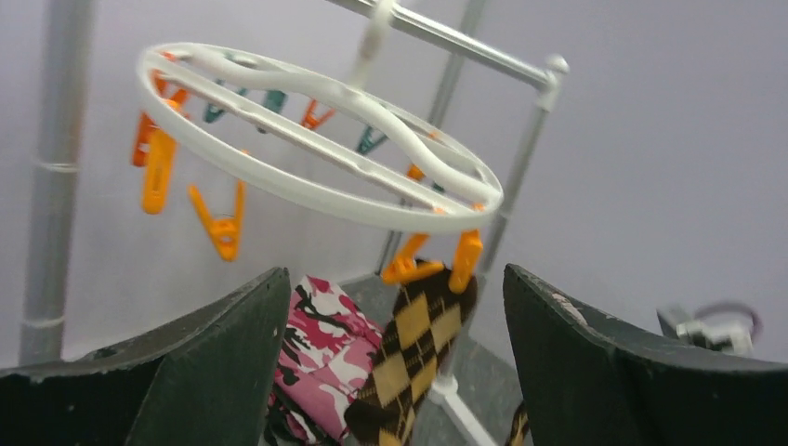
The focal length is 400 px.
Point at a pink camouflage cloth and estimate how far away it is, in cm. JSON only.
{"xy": [332, 336], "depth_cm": 71.3}
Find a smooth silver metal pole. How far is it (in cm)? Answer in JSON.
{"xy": [70, 20], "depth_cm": 22.0}
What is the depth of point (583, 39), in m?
0.77
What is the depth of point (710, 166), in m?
0.67
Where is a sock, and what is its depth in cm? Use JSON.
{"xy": [433, 310], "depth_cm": 35.2}
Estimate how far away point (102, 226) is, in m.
0.53
